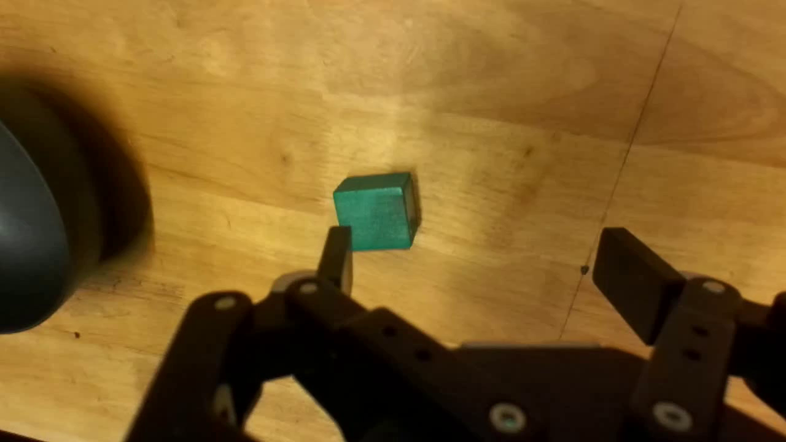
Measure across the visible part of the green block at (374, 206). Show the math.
Actual size: about 4.3 cm
Opposite edges: (372, 175), (378, 249)
Size in the image = sqrt((378 - 372)^2 + (249 - 175)^2) = 74 px
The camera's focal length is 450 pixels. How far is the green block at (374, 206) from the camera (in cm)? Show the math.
Distance = focal length * actual size / size in the image = 450 * 4.3 / 74 = 26.1 cm
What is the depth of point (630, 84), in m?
0.232
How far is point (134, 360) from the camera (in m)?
0.376
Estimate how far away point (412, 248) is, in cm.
29.0
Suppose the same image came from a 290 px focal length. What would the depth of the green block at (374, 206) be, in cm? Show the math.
Distance = focal length * actual size / size in the image = 290 * 4.3 / 74 = 16.9 cm
